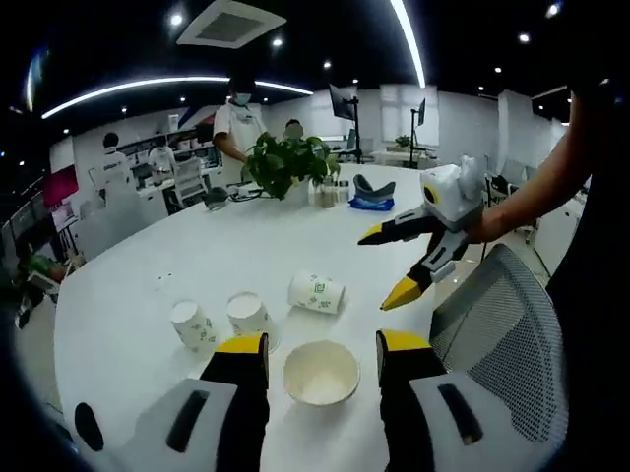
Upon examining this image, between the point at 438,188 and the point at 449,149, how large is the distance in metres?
5.655

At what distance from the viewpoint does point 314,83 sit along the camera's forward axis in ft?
15.744

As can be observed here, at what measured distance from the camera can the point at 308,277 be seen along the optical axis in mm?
344

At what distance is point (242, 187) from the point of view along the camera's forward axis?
131.5cm

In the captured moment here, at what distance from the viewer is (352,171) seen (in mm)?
1594

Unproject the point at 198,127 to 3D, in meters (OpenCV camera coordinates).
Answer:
(-2.340, -2.088, 3.116)

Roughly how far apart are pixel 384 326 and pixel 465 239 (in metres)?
0.197

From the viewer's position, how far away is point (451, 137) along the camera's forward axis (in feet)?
13.639

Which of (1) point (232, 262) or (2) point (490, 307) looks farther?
(1) point (232, 262)

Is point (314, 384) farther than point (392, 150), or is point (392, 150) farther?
point (392, 150)

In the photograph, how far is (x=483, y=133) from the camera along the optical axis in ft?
11.756

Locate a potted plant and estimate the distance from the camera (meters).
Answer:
[285, 163], 0.729 meters

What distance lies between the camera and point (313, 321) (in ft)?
1.112

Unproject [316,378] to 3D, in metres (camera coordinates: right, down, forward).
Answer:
(-0.003, 0.137, 0.166)

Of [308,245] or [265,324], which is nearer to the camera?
[265,324]

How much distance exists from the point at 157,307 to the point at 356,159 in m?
2.280

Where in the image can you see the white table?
(138, 265)

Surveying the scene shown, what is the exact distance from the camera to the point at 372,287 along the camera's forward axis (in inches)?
15.95

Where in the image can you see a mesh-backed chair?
(502, 324)

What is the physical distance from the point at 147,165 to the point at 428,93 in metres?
7.254
